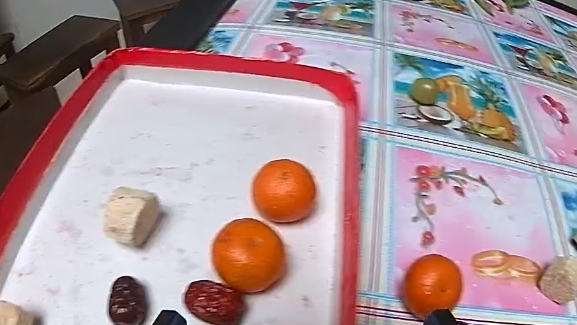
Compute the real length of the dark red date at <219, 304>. 3.0cm.
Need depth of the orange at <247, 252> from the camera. 18.2cm.
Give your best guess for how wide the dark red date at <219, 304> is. 2.0cm.
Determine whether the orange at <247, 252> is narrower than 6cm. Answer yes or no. Yes.
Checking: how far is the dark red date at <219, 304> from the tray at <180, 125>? 15.4cm.
